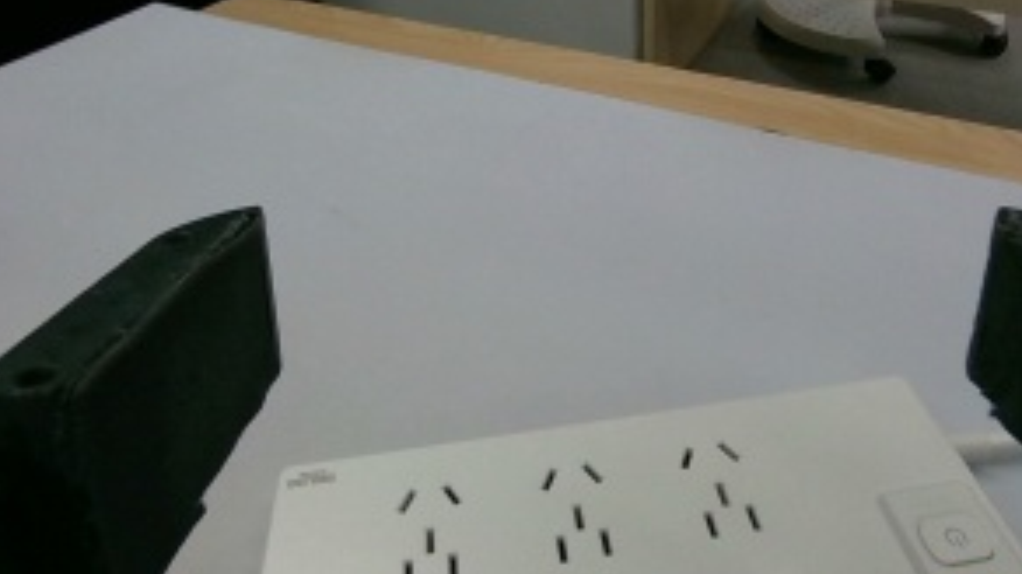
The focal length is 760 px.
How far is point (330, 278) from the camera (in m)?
0.356
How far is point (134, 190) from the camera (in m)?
0.425
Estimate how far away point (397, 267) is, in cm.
35.9
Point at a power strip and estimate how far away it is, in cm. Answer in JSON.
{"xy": [796, 498], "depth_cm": 22.3}
